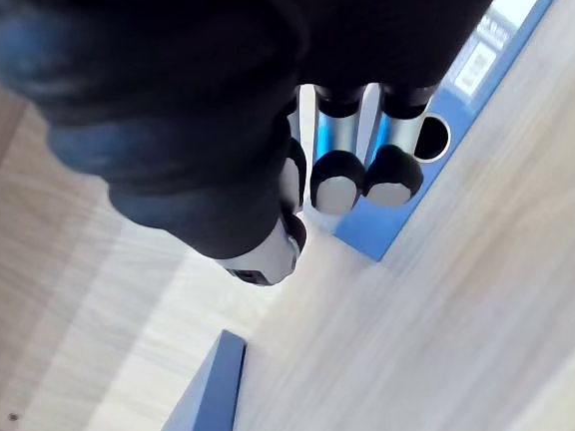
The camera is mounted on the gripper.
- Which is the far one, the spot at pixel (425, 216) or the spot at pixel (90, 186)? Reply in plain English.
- It's the spot at pixel (90, 186).
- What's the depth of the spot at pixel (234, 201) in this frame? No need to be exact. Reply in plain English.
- Maybe 70 millimeters.
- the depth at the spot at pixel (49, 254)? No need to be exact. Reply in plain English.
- The depth is 344 millimeters.
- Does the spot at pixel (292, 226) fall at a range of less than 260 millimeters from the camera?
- yes
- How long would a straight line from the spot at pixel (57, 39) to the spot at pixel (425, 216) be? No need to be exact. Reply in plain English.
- 182 millimeters or so.
